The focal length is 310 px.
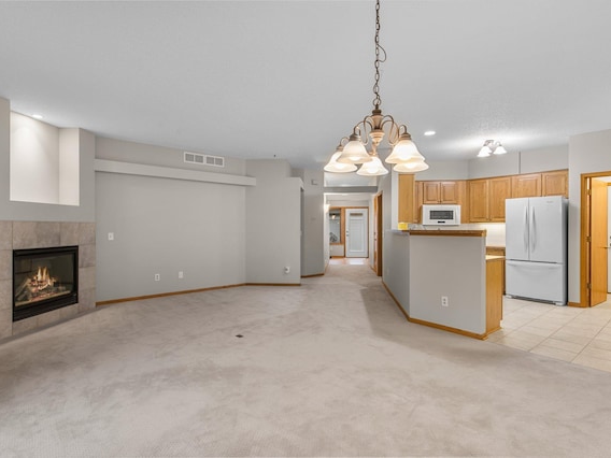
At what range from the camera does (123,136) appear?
4.91 m

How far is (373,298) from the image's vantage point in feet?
18.1

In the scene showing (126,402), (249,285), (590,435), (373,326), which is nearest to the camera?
(590,435)

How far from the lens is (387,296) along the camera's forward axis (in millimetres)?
5727

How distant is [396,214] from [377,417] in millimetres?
4724

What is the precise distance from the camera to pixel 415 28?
2218 millimetres

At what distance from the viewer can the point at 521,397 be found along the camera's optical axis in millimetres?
2217

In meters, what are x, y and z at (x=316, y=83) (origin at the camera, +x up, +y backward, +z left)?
(1.43, -3.08, -0.11)

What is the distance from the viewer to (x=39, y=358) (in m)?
2.94

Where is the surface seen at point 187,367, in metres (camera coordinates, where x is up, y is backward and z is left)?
(-1.21, -2.74, 1.03)

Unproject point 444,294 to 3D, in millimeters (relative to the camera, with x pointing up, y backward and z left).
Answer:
(-774, -3701, -1654)

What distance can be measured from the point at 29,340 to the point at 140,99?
115 inches

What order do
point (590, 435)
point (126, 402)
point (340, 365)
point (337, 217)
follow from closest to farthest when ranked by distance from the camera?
point (590, 435) → point (126, 402) → point (340, 365) → point (337, 217)

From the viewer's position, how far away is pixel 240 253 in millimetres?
6556

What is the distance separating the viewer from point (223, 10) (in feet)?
6.71

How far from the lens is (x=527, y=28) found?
220cm

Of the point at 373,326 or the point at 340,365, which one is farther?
the point at 373,326

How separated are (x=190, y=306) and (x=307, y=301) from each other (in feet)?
6.01

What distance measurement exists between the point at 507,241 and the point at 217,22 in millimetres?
5548

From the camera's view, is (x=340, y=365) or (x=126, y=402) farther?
(x=340, y=365)

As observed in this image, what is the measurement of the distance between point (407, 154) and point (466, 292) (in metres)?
2.13

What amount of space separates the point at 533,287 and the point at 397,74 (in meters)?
4.42

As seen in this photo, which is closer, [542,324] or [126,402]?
[126,402]
